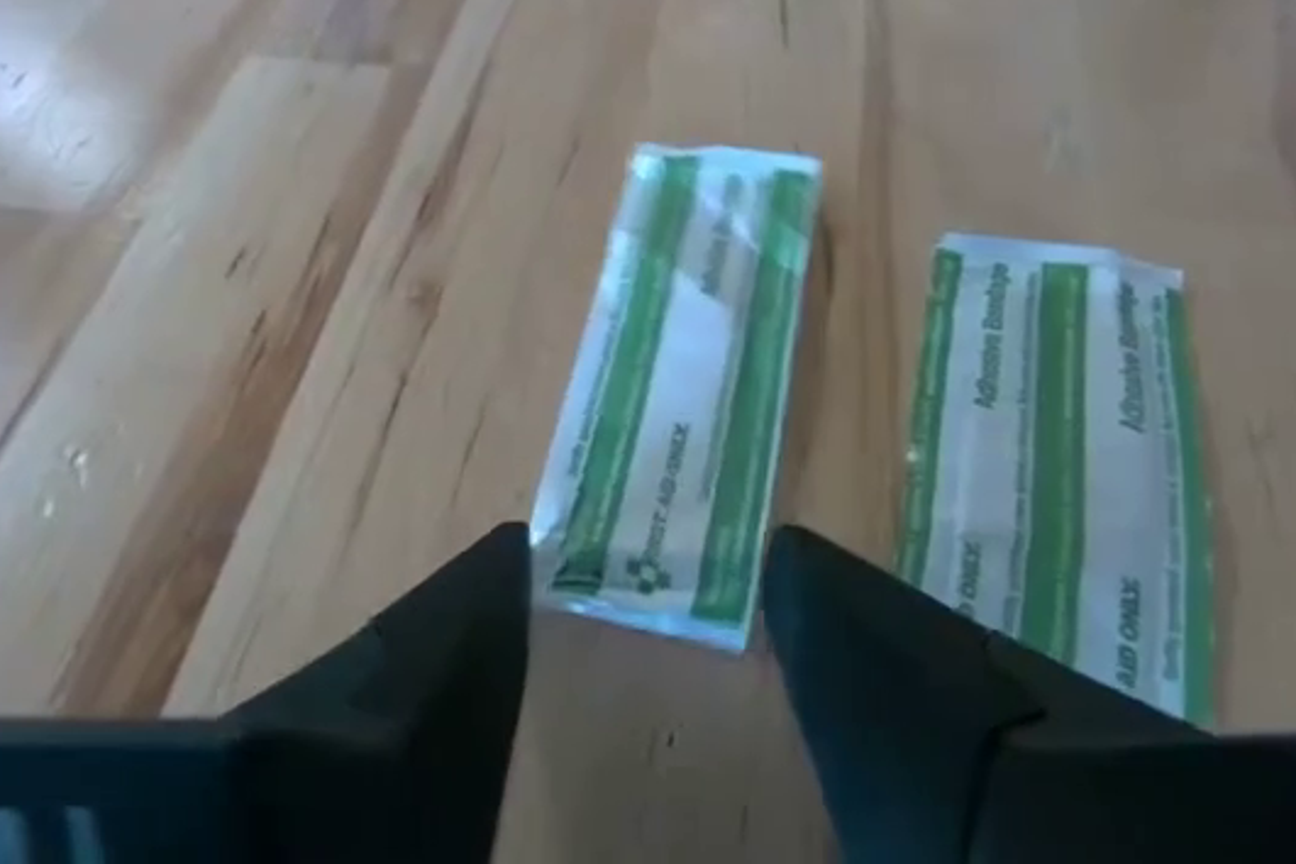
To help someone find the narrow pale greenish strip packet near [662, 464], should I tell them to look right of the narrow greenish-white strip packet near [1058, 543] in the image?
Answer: No.
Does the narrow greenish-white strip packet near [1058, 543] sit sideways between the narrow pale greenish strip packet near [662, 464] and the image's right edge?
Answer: Yes.
